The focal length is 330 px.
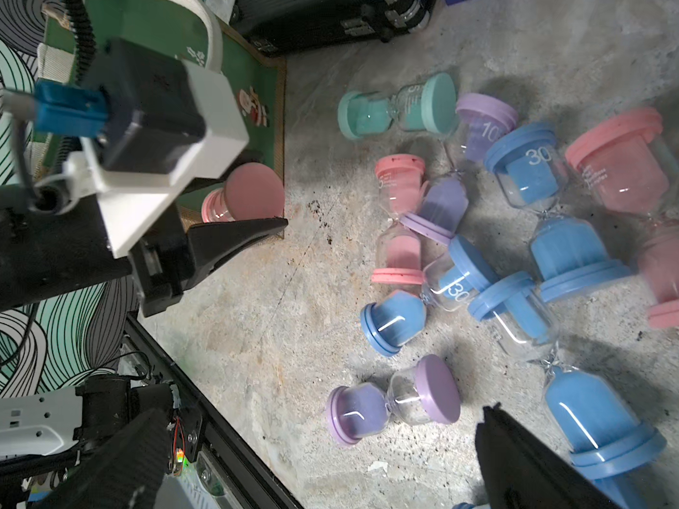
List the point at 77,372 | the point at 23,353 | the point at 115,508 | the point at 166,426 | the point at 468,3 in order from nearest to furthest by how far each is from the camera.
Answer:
the point at 115,508 < the point at 166,426 < the point at 468,3 < the point at 23,353 < the point at 77,372

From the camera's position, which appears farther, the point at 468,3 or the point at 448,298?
the point at 468,3

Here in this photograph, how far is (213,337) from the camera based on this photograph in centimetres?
48.2

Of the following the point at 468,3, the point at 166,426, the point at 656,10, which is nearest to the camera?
the point at 166,426

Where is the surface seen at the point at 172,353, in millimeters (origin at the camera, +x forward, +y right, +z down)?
(558, -296, 163)

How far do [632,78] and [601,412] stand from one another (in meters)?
0.193

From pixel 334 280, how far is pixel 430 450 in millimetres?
164

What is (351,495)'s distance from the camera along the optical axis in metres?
0.306

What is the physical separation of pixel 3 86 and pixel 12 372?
1.622 feet

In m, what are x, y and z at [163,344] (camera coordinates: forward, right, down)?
(0.587, -0.331, 0.156)

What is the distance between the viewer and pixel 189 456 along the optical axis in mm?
455

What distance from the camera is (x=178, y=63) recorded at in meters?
0.106

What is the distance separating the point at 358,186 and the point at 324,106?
0.393 feet

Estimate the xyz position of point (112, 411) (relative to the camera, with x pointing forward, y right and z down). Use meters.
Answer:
(0.430, -0.313, 0.201)

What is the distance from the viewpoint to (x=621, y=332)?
0.211 metres

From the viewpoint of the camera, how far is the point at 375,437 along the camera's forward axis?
0.983 feet

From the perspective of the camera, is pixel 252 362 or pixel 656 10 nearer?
pixel 656 10

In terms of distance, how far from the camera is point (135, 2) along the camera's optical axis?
282 millimetres

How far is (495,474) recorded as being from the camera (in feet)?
0.310

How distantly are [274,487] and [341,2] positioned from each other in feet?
1.569

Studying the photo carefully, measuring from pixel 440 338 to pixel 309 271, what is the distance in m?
0.160

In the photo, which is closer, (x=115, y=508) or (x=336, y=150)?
(x=115, y=508)

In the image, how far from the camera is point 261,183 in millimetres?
229
